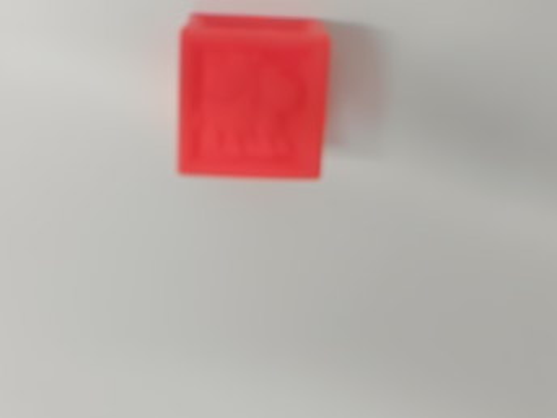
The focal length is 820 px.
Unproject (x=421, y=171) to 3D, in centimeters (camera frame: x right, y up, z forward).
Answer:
(6.2, 1.6, 36.2)

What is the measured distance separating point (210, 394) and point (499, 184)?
16.5cm

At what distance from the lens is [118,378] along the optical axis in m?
0.392

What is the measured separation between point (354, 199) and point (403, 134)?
3.6 cm

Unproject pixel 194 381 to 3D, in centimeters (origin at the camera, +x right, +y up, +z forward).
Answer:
(-4.0, -8.2, 39.4)

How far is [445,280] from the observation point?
1.242 ft

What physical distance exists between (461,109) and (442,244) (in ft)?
0.203

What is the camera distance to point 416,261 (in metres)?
0.376

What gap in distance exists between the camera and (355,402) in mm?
398

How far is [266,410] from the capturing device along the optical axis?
39.9 cm

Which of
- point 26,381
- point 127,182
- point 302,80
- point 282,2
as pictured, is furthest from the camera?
point 26,381

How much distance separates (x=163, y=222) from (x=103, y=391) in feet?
0.297

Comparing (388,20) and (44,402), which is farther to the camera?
(44,402)

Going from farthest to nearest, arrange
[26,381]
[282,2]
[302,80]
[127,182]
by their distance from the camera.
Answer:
[26,381]
[127,182]
[282,2]
[302,80]

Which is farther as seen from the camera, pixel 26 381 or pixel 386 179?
pixel 26 381

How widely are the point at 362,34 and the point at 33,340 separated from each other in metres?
0.205

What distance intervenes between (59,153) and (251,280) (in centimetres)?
10.3

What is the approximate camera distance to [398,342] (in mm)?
388

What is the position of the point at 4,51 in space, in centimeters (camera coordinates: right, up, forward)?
(-11.5, 6.6, 34.2)

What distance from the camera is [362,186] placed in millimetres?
364

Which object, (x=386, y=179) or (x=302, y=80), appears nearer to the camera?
(x=302, y=80)

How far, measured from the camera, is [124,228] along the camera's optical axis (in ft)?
1.209

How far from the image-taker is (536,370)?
1.292ft
